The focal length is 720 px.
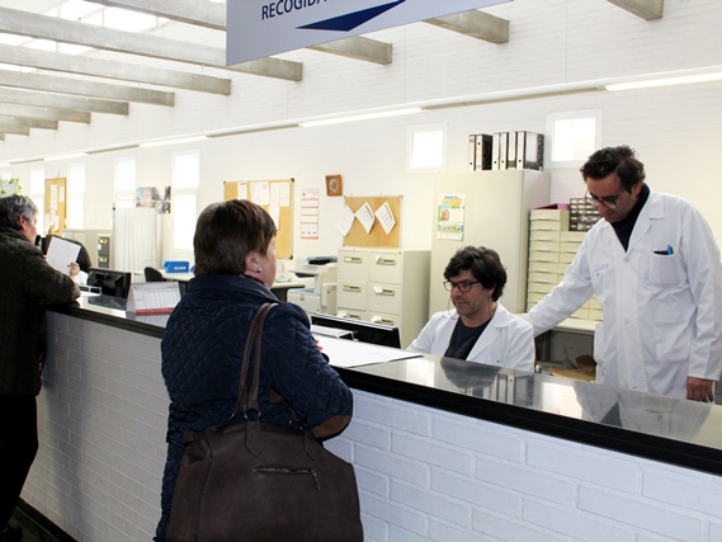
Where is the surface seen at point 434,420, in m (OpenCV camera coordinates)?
(0.18, 0.36, 1.73)

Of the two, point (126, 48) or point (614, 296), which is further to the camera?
point (126, 48)

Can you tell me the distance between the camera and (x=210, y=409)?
1620 millimetres

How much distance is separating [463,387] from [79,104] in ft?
34.0

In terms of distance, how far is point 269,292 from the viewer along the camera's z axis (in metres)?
1.68

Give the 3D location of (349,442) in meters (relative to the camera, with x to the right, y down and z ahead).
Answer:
(-0.03, 0.47, 1.97)

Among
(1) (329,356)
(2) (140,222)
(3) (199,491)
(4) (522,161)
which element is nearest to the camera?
(3) (199,491)

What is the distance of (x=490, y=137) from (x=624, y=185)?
3.38 metres

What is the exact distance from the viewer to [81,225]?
42.7 ft

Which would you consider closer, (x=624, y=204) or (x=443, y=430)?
(x=443, y=430)

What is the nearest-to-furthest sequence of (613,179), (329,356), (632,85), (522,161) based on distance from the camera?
(329,356)
(613,179)
(632,85)
(522,161)

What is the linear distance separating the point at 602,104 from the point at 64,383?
4536mm

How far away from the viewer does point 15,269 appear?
298cm

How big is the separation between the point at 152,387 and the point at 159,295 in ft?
1.67

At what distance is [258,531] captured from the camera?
4.90 feet

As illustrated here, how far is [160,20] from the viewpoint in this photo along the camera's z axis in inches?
402

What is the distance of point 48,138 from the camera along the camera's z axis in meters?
13.7

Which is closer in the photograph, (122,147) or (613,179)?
(613,179)

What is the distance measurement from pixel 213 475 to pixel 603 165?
77.1 inches

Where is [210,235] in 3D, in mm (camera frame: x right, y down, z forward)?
(-353, -83, 1670)

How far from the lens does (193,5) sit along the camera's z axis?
5789 mm

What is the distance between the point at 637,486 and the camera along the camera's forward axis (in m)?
1.37

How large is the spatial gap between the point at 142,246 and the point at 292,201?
10.3ft
